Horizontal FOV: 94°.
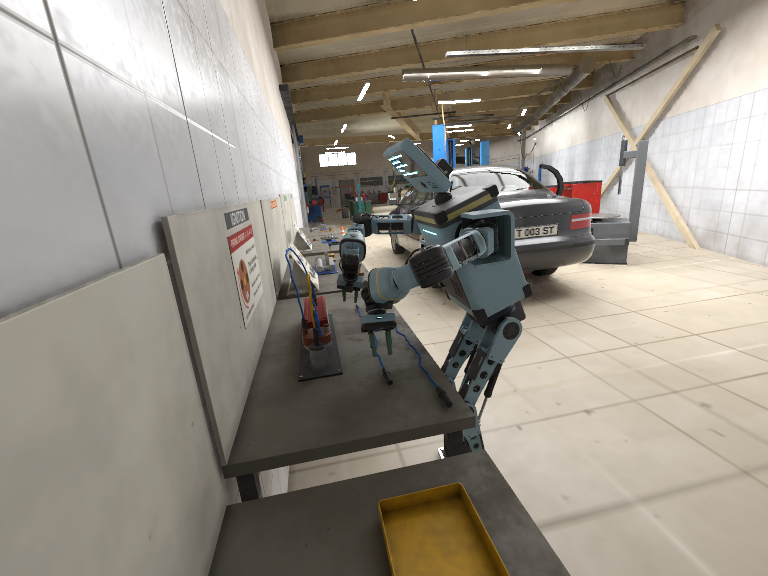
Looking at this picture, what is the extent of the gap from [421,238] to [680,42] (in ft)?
19.299

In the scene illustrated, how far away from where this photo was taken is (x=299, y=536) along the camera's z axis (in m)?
0.695

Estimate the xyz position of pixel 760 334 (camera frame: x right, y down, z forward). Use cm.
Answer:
(305.6, 37.7, 288.9)

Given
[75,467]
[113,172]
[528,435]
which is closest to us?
[75,467]

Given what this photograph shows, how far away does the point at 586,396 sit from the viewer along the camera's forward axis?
7.449ft

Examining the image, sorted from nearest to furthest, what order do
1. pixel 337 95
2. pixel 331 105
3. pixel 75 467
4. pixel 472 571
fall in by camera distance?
pixel 75 467, pixel 472 571, pixel 337 95, pixel 331 105

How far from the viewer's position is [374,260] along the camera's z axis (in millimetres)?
6945

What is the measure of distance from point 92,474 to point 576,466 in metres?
1.967

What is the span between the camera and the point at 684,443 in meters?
1.829

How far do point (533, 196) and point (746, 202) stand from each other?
3528mm

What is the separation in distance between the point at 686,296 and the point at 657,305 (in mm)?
497

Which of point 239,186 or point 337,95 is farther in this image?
point 337,95

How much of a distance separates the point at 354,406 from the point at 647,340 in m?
2.977

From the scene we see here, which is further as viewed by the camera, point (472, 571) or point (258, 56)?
point (258, 56)

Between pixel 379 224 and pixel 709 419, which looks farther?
pixel 709 419

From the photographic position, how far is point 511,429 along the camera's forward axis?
79.80 inches

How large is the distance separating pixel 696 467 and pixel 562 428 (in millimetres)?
574

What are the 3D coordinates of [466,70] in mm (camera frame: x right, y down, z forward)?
(1607, -4237, 6933)

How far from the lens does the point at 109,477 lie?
404 mm

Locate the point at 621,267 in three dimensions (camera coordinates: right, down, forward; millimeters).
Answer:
(3424, -296, 5132)

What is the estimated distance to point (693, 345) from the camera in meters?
2.798

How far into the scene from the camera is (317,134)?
58.670 feet

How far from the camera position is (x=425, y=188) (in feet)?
4.549
